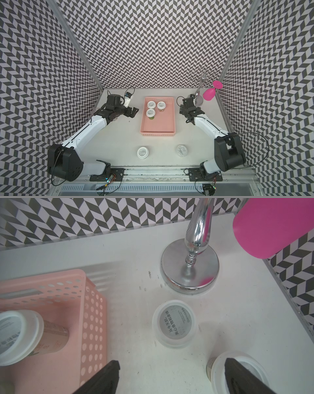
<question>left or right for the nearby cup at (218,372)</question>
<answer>right</answer>
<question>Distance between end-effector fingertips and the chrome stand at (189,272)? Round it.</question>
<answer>approx. 21 centimetres</answer>
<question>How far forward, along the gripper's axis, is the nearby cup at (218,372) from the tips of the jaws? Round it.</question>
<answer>approx. 3 centimetres</answer>
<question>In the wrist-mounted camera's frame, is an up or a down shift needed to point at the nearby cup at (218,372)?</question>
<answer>down</answer>
